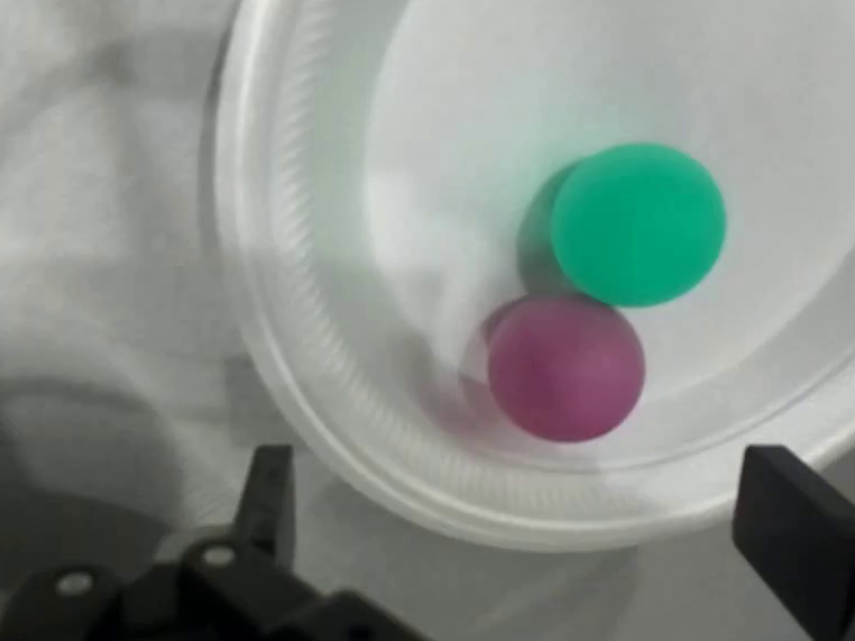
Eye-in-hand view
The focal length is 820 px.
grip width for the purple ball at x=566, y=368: 39 millimeters
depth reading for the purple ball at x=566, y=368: 203 millimeters
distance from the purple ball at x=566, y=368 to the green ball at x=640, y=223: 39 millimeters
